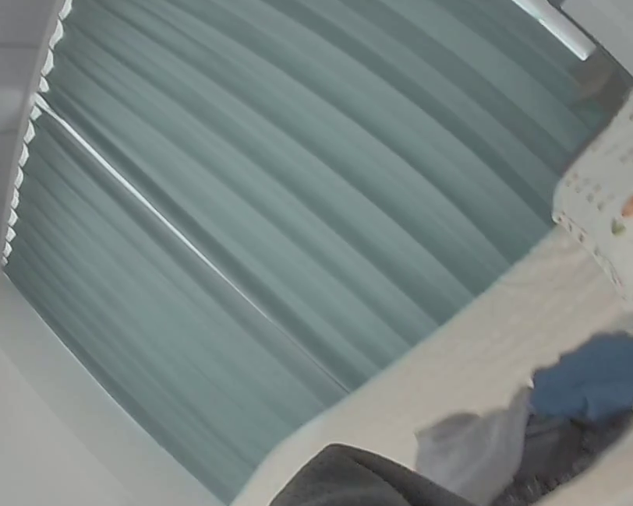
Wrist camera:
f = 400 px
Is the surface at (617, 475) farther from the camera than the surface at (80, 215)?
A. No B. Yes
A.
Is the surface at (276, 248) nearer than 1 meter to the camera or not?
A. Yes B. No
B.
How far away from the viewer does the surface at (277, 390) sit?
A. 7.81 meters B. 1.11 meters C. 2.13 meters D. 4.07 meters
C.
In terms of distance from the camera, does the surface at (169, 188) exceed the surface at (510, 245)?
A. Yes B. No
A.
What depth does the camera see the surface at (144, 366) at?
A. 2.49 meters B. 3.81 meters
A.
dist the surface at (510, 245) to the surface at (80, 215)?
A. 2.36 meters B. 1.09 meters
A.
